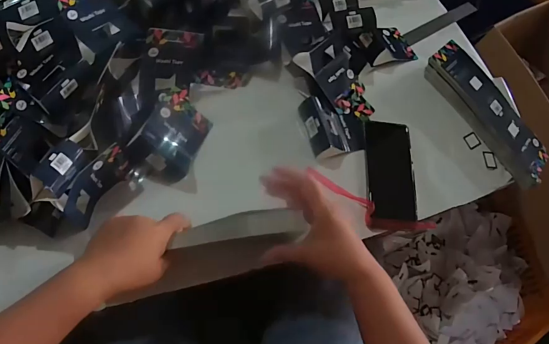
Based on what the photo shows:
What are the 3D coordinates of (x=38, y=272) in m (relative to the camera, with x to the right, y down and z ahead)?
(-0.323, 0.138, 0.445)

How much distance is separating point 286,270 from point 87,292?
32.3 centimetres

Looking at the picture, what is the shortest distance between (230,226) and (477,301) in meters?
0.713

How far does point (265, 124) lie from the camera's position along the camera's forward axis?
1.846 feet

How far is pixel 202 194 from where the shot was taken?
0.508m

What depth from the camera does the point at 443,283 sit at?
850mm

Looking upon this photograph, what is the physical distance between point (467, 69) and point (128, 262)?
1.989 feet

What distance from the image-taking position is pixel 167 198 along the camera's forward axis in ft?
1.641

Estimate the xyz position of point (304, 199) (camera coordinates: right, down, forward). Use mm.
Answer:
(33, 29, 425)

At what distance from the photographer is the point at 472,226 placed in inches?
34.76

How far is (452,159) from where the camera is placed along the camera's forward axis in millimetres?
575

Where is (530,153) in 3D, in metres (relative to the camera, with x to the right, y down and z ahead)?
(0.458, -0.041, 0.565)

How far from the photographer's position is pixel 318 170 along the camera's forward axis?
20.91 inches

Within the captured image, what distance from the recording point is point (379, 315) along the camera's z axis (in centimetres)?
37.9

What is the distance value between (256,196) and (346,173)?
13.4cm

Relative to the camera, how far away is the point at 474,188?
1.831ft
